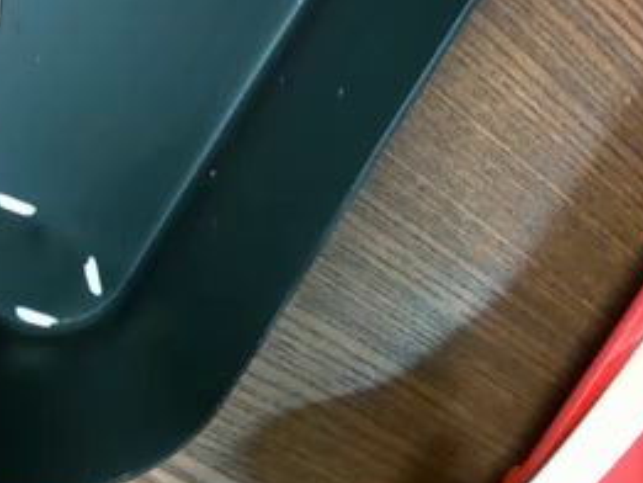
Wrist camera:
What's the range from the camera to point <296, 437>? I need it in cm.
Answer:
It's 16.0 centimeters away.
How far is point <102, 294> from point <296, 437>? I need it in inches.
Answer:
The distance is about 2.0 inches.
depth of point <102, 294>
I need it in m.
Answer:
Around 0.139 meters.
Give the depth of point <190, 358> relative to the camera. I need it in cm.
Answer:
Depth: 11.5 centimeters.
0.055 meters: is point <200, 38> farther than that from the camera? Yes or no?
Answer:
yes
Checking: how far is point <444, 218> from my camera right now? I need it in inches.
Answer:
Estimated at 6.3 inches.
